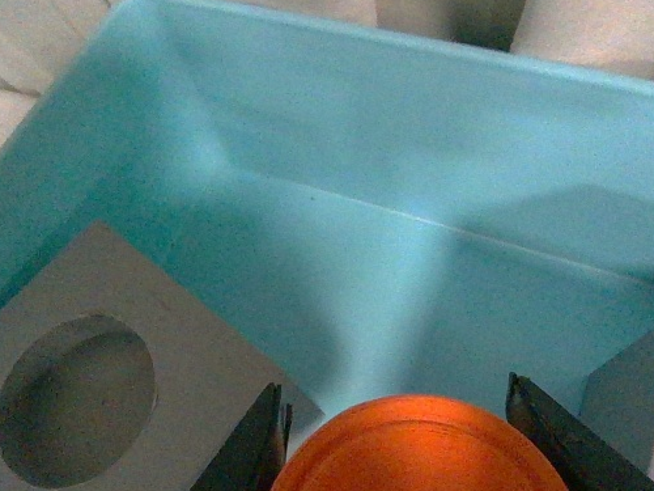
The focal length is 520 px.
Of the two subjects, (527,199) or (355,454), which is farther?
(527,199)

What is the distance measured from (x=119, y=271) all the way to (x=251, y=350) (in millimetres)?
53

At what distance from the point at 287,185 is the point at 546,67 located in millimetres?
143

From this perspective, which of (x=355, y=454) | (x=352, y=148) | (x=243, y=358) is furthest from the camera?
(x=352, y=148)

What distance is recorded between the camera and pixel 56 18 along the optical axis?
0.799 ft

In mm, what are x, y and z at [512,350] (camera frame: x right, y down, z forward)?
(77, 44, 214)

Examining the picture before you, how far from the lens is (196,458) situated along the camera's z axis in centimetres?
13.3

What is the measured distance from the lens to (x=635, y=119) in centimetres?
15.1

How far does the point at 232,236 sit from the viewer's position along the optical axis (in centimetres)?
25.9

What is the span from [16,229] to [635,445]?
0.201 meters

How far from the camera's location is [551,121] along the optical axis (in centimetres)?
16.4

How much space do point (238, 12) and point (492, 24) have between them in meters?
0.086

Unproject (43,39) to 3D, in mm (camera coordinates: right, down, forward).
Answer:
(-140, -102, 263)

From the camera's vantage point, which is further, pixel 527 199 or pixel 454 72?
pixel 527 199

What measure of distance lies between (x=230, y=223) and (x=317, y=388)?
0.095 meters

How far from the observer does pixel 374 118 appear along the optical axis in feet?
0.652

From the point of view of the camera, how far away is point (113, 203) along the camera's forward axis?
213mm

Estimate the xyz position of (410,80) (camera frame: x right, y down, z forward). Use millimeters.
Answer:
(28, -55, 176)

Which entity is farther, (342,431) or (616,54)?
(616,54)

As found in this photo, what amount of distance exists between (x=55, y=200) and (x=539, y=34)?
0.170 meters

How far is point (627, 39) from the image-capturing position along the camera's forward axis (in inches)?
5.96

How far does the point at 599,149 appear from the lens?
0.166m

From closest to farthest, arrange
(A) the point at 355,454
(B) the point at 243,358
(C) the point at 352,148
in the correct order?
(A) the point at 355,454, (B) the point at 243,358, (C) the point at 352,148
